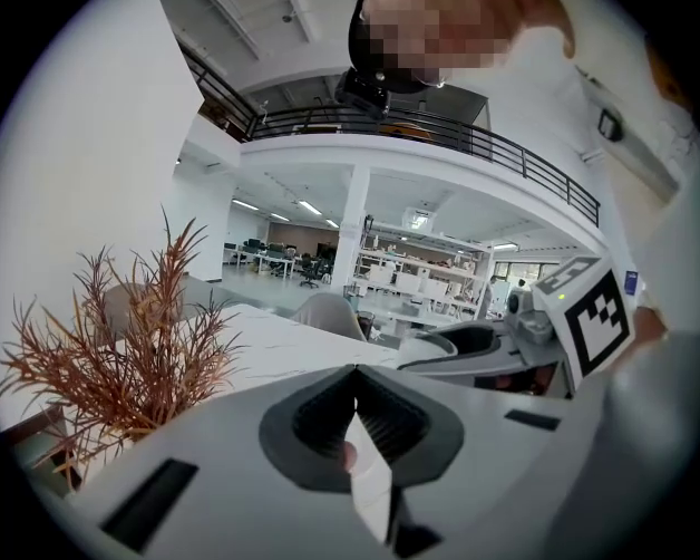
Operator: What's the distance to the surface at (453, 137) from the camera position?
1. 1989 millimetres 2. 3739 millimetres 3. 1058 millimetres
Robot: 1.
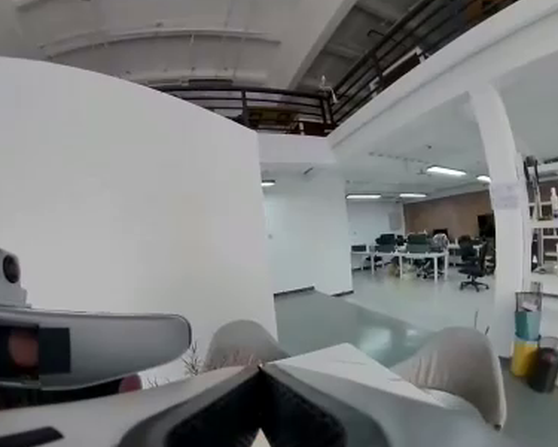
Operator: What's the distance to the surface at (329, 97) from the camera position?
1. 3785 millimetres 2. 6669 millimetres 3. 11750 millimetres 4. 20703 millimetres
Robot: 1.
